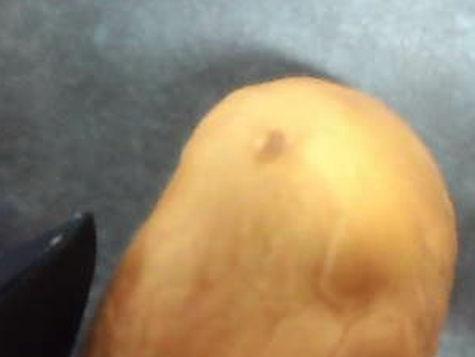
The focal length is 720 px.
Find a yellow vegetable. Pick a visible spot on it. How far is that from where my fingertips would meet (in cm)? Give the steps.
Where the fingertips would meet: at (335, 235), depth ≈ 13.3 cm
Yellow vegetable: at (268, 325), depth ≈ 11.3 cm
Forward = object depth − fingertip depth = 11.3 − 13.3 = -2.0 cm
Right of the fingertips ≈ -1.0 cm
Down from the fingertips ≈ 1.0 cm
Straight-line distance = √(forward² + right² + down²) = √((-2.0)² + (-1.0)² + 1.0²) = 2.4 cm
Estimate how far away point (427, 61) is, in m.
0.172
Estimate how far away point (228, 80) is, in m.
0.177
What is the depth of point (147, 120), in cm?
17.8
